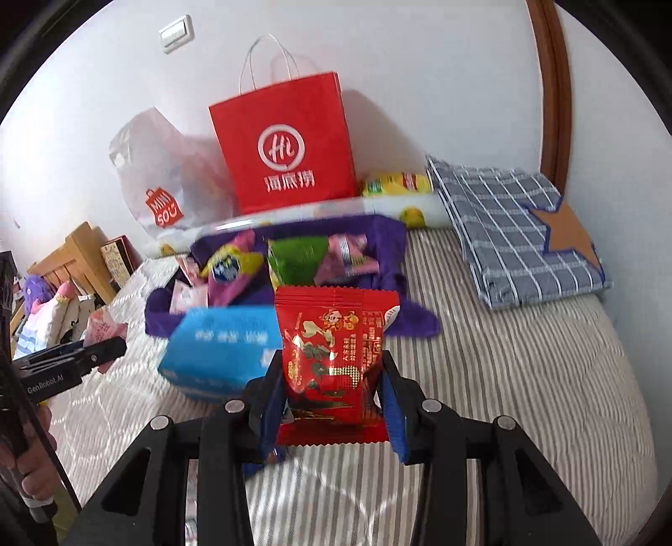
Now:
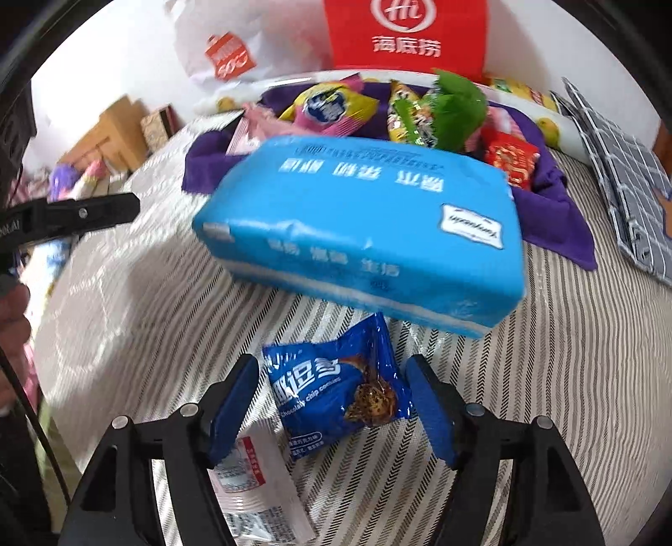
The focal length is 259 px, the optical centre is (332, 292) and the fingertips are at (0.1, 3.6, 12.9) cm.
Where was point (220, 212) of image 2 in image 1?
[170, 365]
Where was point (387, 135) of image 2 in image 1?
[270, 282]
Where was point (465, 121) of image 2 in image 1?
[303, 270]
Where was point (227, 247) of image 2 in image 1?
[177, 382]
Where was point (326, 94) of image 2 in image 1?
[224, 260]
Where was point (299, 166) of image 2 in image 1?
[203, 336]
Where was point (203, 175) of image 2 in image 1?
[157, 326]
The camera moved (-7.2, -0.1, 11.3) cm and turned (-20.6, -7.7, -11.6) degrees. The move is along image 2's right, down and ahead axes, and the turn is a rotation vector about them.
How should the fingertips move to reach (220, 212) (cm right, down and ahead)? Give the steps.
Match in image 1: (170, 365)
Lens distortion: too large to triangulate
Depth: about 11.3 cm
Right of the camera: about -5.4 cm
Down from the camera: about -3.9 cm
From the fingertips = (right, down, depth) - fingertips = (-5.4, -3.9, 11.3) - (0.1, 3.6, 12.9) = (-5.5, -7.5, -1.6) cm
Between the fingers? no
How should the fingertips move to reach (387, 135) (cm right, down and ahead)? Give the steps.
Match in image 1: (270, 282)
Lens distortion: too large to triangulate
Depth: about 22.1 cm
Right of the camera: about 5.5 cm
Down from the camera: about -15.7 cm
From the fingertips = (right, down, depth) - fingertips = (5.5, -15.7, 22.1) - (0.1, 3.6, 12.9) = (5.4, -19.3, 9.2) cm
Between the fingers? no
